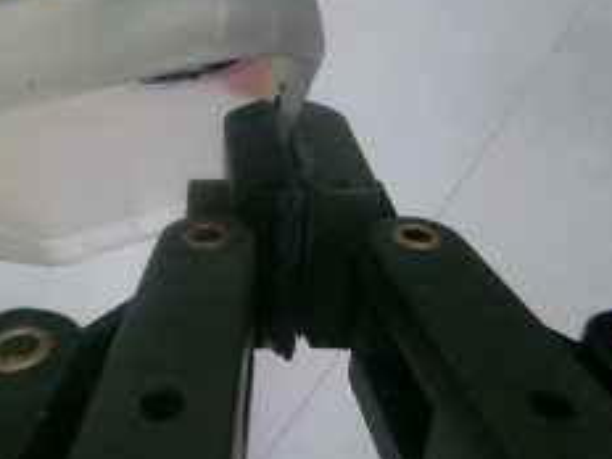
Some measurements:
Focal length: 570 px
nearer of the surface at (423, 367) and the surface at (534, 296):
The surface at (423, 367).
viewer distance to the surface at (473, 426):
5.7cm.
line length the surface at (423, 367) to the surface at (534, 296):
27.2cm.
